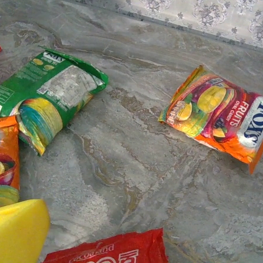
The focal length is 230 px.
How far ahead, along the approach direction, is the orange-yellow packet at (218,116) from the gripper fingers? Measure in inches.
9.0 inches
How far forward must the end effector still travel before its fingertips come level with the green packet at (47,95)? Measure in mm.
224 millimeters
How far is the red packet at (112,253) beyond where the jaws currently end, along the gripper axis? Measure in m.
0.064 meters
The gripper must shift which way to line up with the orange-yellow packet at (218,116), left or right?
right
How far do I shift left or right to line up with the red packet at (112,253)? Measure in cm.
left by 4.3 centimeters
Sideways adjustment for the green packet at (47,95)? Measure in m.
left by 0.150 meters
